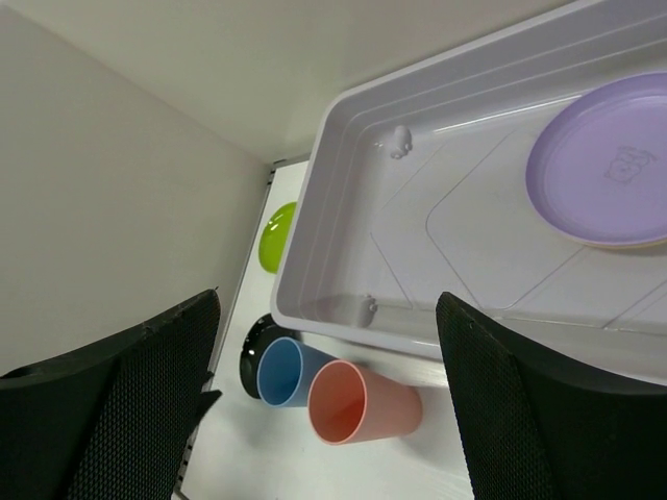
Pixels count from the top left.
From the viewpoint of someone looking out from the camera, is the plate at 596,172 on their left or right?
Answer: right
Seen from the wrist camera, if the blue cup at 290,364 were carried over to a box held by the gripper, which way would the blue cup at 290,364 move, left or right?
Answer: right
